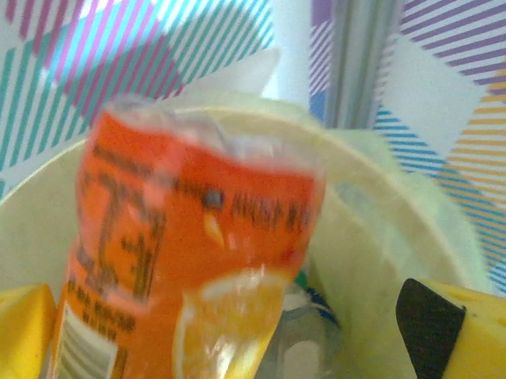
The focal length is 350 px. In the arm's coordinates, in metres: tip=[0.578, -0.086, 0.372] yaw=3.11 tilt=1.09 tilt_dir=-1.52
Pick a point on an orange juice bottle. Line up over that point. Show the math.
Orange juice bottle: at (163, 278)
Spot straight below the gripper: (225, 299)
Offset right in the picture ≈ -0.012 m
Offset up in the picture ≈ 0.001 m
Picture right, in the arm's axes = (cos(yaw), sin(yaw)) = (cos(3.11), sin(3.11)) = (-1.000, 0.032)
Picture up, in the arm's axes = (-sin(yaw), cos(yaw)) = (-0.032, -1.000)
Move = offset right × picture right + offset up × picture up = -0.012 × (-1.000, 0.032) + 0.001 × (-0.032, -1.000) = (0.012, -0.001) m
Target = tip + move = (0.578, -0.086) + (0.012, -0.001) = (0.590, -0.087) m
Distance to move = √(0.012² + (-0.001)²) = 0.012 m
Already lined up (within 0.02 m)? 0.012 < 0.02, so yes
